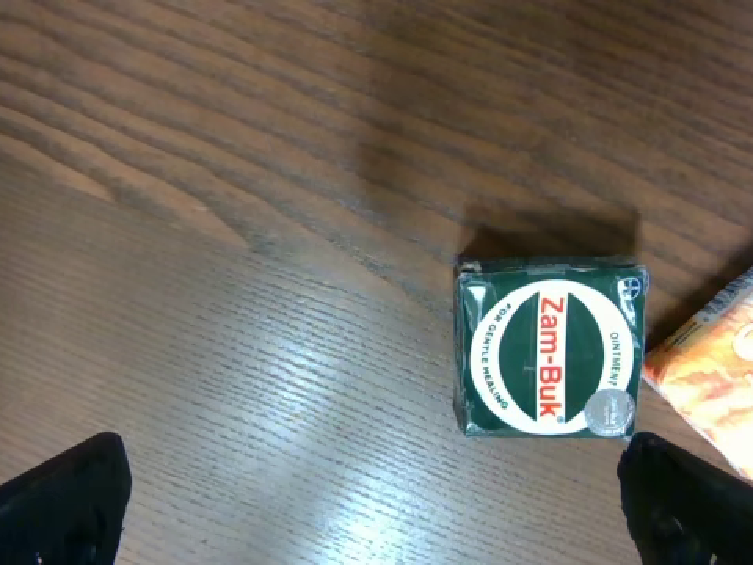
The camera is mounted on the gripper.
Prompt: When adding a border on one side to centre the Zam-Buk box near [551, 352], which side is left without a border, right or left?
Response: left

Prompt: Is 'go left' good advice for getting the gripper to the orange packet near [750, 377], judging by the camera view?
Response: no

